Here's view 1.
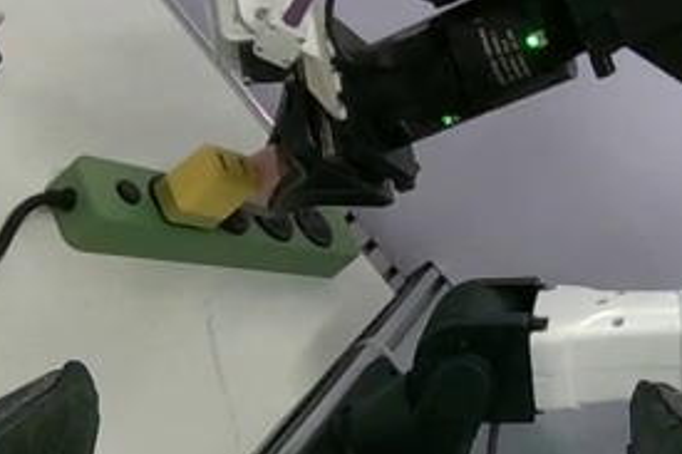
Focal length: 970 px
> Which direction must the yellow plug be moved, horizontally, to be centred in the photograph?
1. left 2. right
2.
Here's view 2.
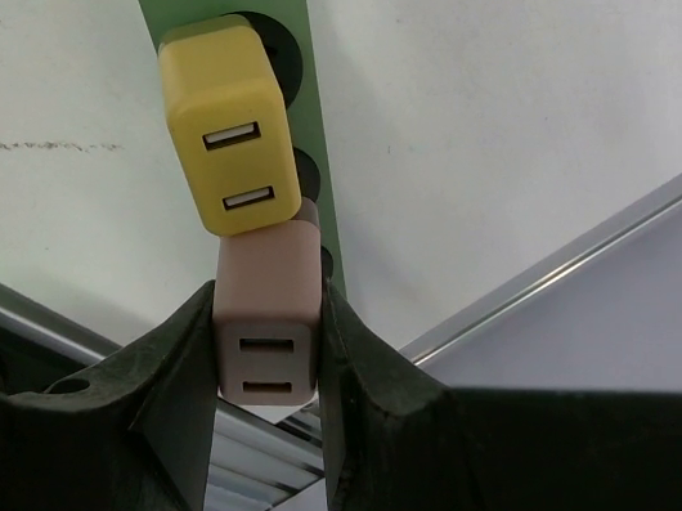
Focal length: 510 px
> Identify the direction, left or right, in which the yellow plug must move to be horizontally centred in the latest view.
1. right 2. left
1.
